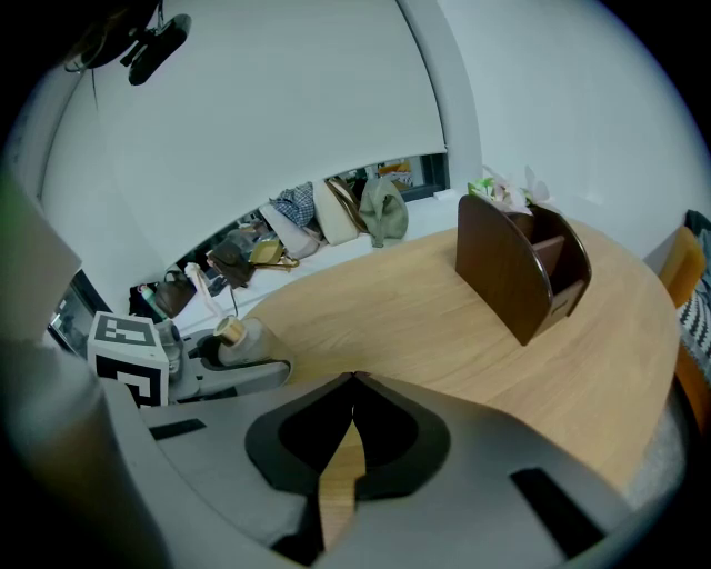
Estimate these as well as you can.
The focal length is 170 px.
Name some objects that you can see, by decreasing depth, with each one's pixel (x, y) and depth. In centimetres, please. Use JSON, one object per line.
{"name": "white bag", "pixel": [338, 228], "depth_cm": 61.3}
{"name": "white bag", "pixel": [298, 243], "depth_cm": 61.1}
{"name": "dark brown bag", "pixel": [226, 258], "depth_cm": 59.3}
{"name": "blue checkered bag", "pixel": [297, 205], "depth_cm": 55.2}
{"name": "green bag", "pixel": [383, 210], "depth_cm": 52.6}

